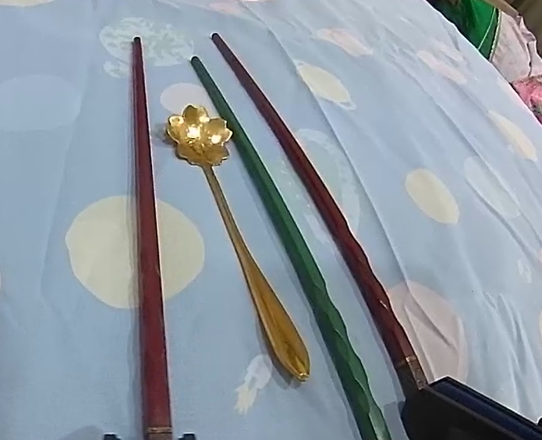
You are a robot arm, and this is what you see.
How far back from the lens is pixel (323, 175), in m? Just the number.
0.215

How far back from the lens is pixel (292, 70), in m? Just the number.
0.269

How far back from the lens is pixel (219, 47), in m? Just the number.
0.259

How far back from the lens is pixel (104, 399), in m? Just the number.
0.118

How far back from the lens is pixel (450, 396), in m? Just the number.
0.146

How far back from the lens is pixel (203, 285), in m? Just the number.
0.155

